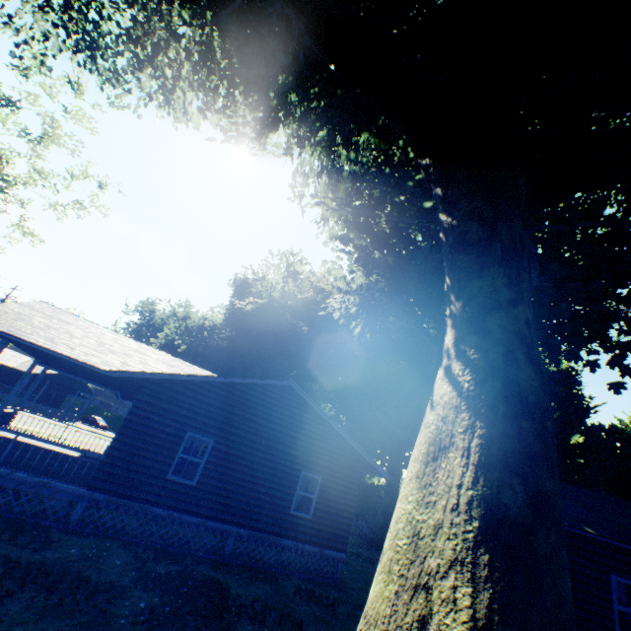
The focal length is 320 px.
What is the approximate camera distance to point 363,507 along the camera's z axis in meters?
34.7

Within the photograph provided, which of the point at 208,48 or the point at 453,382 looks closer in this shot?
the point at 453,382

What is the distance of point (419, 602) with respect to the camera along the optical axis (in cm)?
472

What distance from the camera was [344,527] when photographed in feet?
44.6

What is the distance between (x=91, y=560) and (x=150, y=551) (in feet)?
7.19

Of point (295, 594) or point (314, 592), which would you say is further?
point (314, 592)

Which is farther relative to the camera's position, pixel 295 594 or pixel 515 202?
pixel 295 594

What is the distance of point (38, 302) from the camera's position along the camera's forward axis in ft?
46.1

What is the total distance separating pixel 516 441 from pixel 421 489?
1908 mm

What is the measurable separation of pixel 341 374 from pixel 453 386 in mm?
21852

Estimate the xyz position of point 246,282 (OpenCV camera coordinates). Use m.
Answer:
(-7.49, -3.61, 34.50)

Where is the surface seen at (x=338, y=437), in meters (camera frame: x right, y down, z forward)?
(1.07, 5.63, 14.58)

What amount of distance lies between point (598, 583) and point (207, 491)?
43.2 feet

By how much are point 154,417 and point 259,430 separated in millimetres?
3980

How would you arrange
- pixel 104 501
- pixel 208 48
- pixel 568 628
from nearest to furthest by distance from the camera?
1. pixel 568 628
2. pixel 104 501
3. pixel 208 48

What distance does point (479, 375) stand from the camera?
6.12 m

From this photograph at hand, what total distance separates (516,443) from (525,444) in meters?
0.19

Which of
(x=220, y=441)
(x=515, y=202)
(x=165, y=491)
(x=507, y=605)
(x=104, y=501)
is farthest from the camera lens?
(x=220, y=441)

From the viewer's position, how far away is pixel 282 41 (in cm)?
1535

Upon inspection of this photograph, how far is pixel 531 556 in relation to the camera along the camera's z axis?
450 cm

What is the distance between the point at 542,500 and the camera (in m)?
5.02

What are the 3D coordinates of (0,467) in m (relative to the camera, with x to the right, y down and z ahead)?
(-8.99, 4.35, 9.01)

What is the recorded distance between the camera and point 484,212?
7.94 meters
